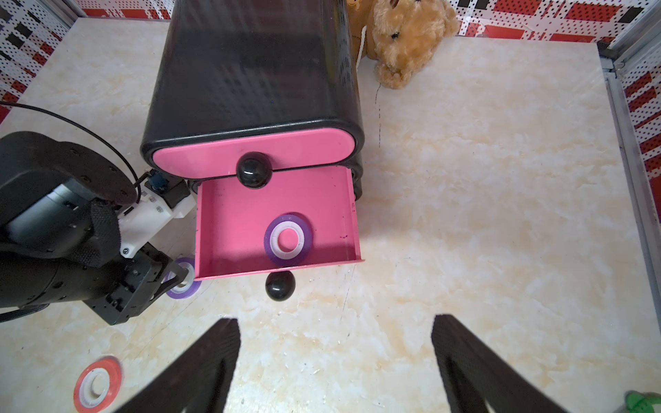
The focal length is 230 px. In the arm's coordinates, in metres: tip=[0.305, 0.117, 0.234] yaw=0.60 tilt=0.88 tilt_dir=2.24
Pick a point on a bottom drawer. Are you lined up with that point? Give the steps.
Bottom drawer: pixel (311, 194)
Going straight down, the gripper lands at: (348, 319)
Offset right in the picture ≈ -0.039 m
Offset up in the picture ≈ 0.129 m
Picture right, in the arm's axes = (cos(yaw), sin(yaw)) = (cos(0.60), sin(0.60)) = (0.825, 0.565)
Picture up, in the arm's axes = (-sin(yaw), cos(yaw)) = (-0.565, 0.825)
Move = offset right * picture right + offset up * picture up = -0.039 * (0.825, 0.565) + 0.129 * (-0.565, 0.825) = (-0.105, 0.084) m
Target = tip + move = (0.305, 0.117) + (-0.105, 0.084) = (0.200, 0.201) m
Length of the move = sqrt((-0.105)^2 + 0.084^2) = 0.134 m
Lined up (within 0.02 m)? 0.134 >= 0.02, so no
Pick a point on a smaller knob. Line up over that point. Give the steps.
Smaller knob: pixel (253, 165)
Going straight down, the gripper lands at: (348, 319)
Offset right in the picture ≈ -0.071 m
Offset up in the picture ≈ 0.112 m
Picture right, in the arm's axes = (cos(yaw), sin(yaw)) = (cos(0.60), sin(0.60)) = (0.825, 0.565)
Picture up, in the arm's axes = (-sin(yaw), cos(yaw)) = (-0.565, 0.825)
Move = offset right * picture right + offset up * picture up = -0.071 * (0.825, 0.565) + 0.112 * (-0.565, 0.825) = (-0.122, 0.052) m
Target = tip + move = (0.305, 0.117) + (-0.122, 0.052) = (0.183, 0.169) m
Length of the move = sqrt((-0.122)^2 + 0.052^2) = 0.133 m
Lined up before moving (within 0.02 m)? 0.133 >= 0.02, so no
